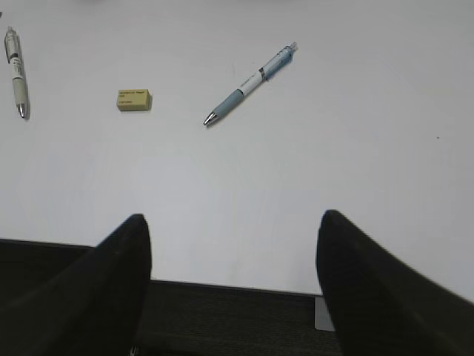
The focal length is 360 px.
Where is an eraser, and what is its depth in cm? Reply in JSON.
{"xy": [134, 99], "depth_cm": 38.6}
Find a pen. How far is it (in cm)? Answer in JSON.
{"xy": [284, 57], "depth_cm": 40.4}
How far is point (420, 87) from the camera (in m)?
0.385
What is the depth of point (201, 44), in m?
0.430
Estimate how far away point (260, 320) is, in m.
1.000
